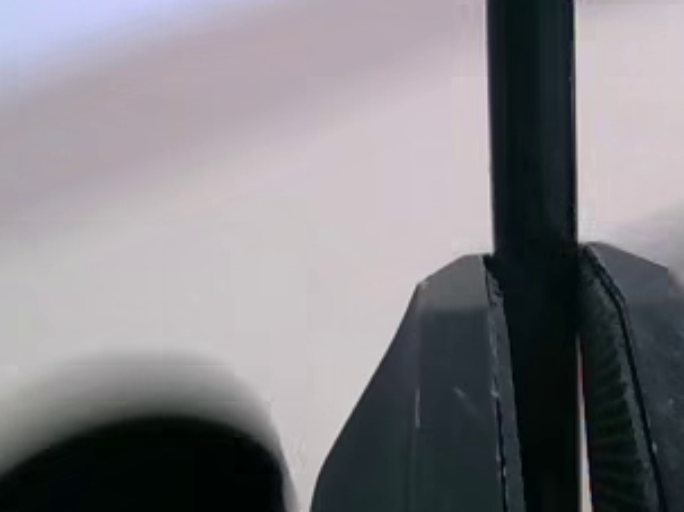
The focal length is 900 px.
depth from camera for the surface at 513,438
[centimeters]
6.7 cm
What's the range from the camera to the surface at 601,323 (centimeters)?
8.2 cm
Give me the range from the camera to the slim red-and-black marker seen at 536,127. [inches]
3.7 in
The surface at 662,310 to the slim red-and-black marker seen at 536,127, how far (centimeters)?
2.5 cm
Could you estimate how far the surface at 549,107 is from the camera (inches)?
3.6 in
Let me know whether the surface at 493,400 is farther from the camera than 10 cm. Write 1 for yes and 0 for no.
0
